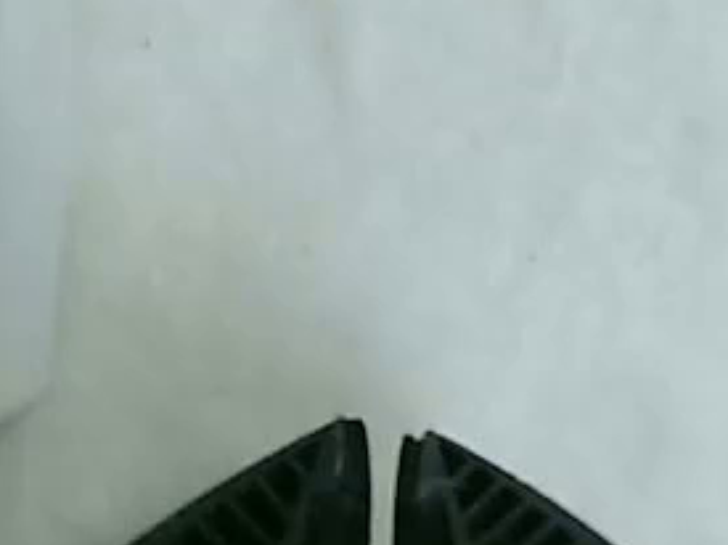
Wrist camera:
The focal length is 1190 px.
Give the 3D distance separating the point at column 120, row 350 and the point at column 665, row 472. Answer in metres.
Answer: ~0.069m
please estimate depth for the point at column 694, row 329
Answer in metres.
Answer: ~0.149m
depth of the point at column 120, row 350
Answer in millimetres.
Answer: ~148mm
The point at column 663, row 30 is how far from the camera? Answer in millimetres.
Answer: ~153mm
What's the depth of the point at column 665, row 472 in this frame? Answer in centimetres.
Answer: ~14.8cm
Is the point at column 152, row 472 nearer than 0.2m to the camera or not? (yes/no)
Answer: yes
